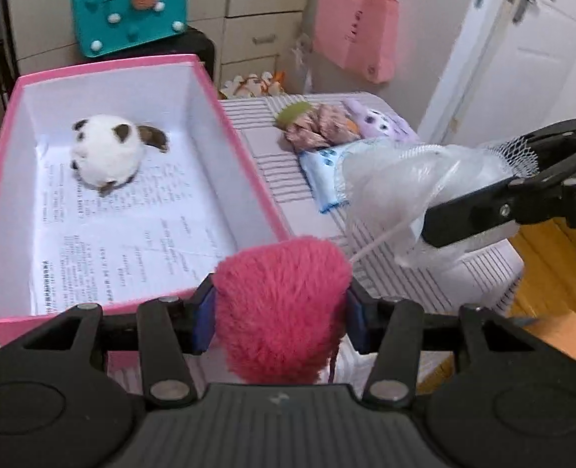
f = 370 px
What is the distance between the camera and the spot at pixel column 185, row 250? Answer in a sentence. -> It's 33.9 centimetres away.
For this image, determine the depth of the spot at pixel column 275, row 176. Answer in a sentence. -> That's 43.4 centimetres.
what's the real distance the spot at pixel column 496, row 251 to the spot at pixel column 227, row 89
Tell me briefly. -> Roughly 116.9 centimetres.
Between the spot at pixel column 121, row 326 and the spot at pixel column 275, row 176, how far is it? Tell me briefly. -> roughly 35.5 centimetres
